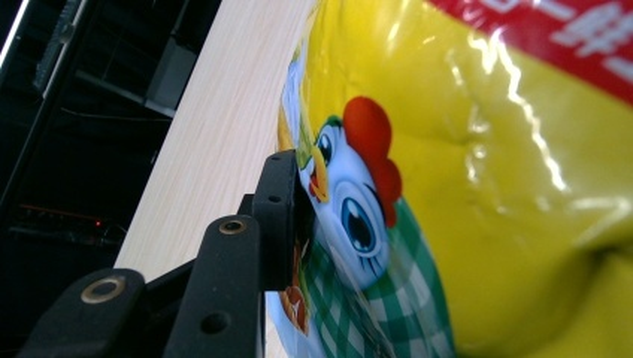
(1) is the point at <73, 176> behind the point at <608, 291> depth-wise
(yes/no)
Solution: yes
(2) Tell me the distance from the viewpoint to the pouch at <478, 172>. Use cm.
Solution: ~4.9 cm
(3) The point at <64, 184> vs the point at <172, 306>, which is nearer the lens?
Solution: the point at <172, 306>
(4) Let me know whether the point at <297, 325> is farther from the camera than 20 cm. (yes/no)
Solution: no
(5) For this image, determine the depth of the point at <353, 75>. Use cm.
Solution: ~6.7 cm
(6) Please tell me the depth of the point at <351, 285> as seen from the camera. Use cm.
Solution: ~7.8 cm
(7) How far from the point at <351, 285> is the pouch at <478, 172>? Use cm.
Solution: ~4.3 cm
